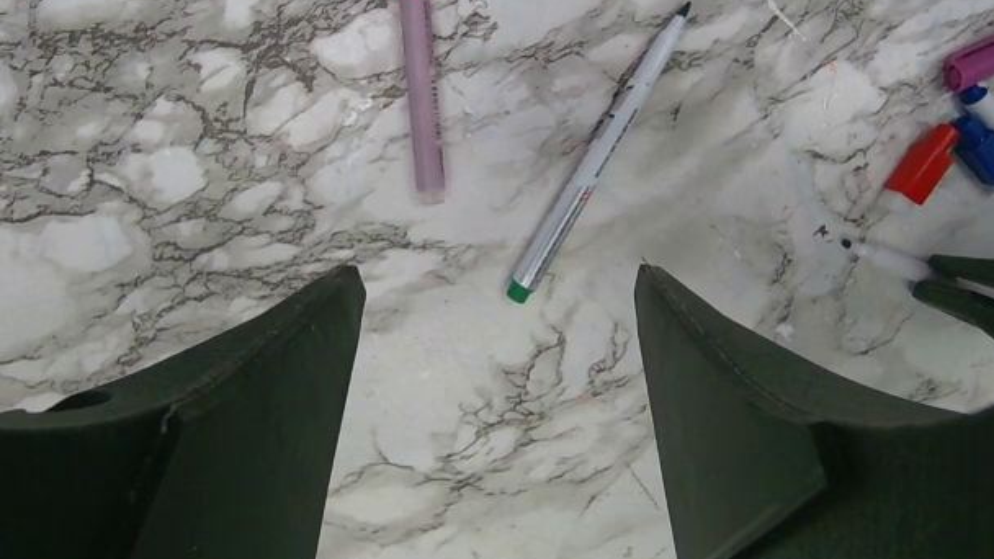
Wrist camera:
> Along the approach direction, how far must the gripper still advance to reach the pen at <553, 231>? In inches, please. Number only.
3
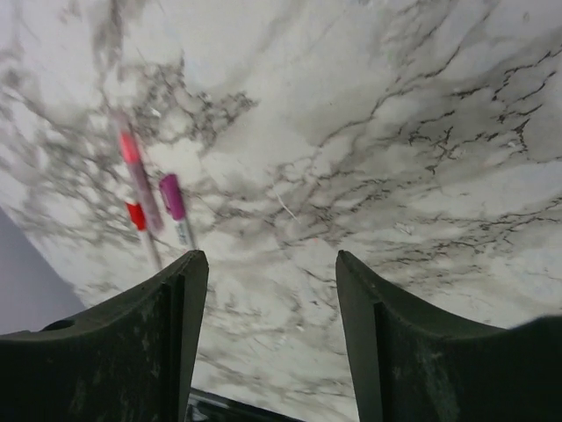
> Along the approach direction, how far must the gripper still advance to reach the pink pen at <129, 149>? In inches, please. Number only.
6
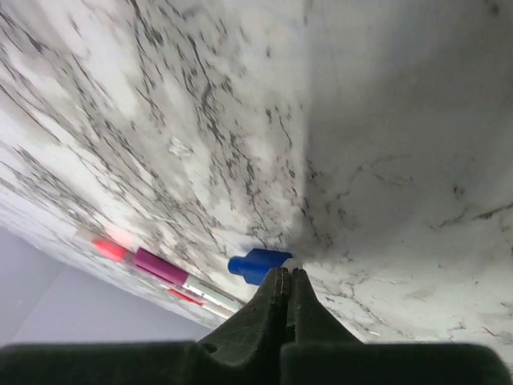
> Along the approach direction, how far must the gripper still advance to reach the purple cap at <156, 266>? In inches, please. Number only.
3
